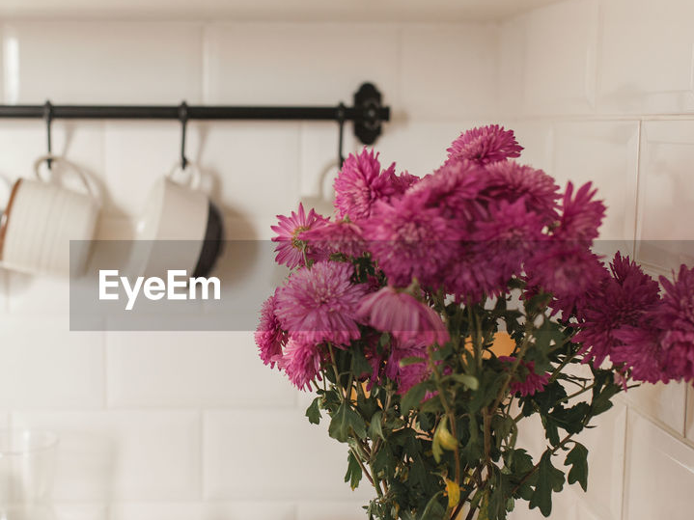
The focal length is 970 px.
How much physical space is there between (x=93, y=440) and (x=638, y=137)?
0.73m

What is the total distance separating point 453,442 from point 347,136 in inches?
23.9

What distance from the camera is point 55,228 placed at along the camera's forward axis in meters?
1.05

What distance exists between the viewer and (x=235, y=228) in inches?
45.4

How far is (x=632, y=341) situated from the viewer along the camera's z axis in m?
0.61

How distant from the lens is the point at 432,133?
46.1 inches

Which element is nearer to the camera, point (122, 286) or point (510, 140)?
point (510, 140)

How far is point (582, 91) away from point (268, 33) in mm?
394

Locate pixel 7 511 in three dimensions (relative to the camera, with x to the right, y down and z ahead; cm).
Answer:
(-39, 29, 108)

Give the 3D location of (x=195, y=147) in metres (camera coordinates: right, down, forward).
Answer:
(-0.18, -0.13, 1.14)

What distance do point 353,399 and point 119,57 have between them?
610mm

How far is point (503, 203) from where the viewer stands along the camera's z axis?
551 mm

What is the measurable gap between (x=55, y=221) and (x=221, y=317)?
9.2 inches

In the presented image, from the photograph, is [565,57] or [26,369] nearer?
[565,57]

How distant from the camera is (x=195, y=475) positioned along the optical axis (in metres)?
1.18

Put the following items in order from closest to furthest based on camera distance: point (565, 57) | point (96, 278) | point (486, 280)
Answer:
point (486, 280), point (565, 57), point (96, 278)

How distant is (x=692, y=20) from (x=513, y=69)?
0.44 m

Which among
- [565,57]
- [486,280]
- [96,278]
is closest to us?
[486,280]

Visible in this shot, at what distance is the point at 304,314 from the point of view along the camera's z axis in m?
0.60

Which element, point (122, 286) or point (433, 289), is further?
point (122, 286)

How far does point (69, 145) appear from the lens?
1119 millimetres

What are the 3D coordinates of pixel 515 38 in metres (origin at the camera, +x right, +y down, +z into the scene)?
(0.19, -0.25, 1.12)

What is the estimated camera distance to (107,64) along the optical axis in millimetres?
1115
